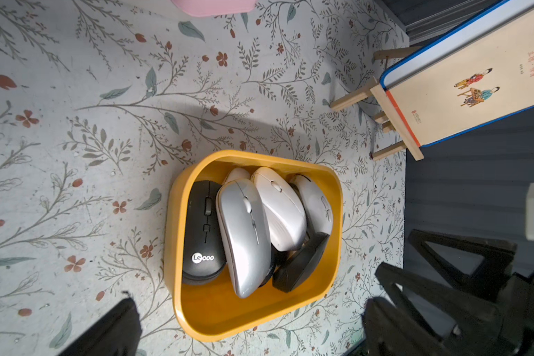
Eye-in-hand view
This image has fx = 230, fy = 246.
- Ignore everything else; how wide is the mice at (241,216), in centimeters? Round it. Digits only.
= 5
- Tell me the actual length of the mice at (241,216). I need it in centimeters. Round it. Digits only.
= 10
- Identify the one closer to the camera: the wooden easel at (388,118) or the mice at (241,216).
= mice
